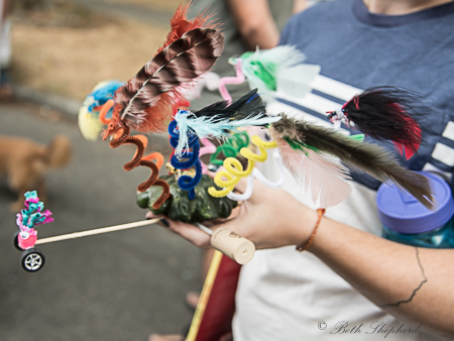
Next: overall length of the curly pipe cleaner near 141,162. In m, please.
0.087 metres
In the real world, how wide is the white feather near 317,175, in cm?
4.3 centimetres
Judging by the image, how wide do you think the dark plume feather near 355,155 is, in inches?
1.0 inches
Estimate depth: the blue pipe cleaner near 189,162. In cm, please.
73.9 centimetres
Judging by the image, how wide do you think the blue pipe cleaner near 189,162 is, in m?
0.030 metres
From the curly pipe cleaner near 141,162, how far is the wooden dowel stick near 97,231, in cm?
8.9 centimetres
